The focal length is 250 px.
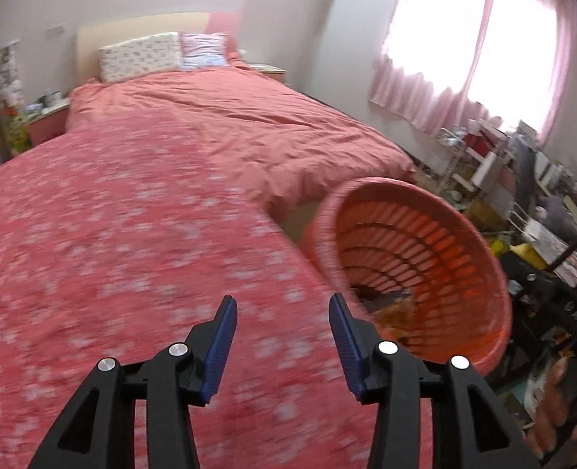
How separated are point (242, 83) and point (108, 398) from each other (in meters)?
1.77

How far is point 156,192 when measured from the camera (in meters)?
0.22

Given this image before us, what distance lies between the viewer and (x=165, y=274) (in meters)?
0.16

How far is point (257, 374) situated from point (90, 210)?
8.13 inches

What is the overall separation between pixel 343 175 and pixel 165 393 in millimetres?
843

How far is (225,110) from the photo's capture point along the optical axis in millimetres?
1065

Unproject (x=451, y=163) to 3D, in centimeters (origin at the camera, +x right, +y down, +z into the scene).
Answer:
(139.1, -61.1, 175.4)

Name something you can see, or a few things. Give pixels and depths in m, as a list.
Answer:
- floral red cover (101, 238): 0.166 m

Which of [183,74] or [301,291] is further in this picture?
[183,74]

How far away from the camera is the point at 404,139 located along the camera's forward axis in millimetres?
2206

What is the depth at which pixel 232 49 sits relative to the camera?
1886 mm

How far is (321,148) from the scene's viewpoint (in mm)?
882

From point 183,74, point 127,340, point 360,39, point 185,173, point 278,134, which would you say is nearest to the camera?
point 127,340

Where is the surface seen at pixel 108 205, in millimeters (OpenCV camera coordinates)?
(-170, -28, 192)

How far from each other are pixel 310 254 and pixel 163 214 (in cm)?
13.8

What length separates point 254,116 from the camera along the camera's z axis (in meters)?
1.05

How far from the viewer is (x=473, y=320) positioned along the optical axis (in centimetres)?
26.3

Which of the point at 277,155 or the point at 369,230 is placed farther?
the point at 277,155
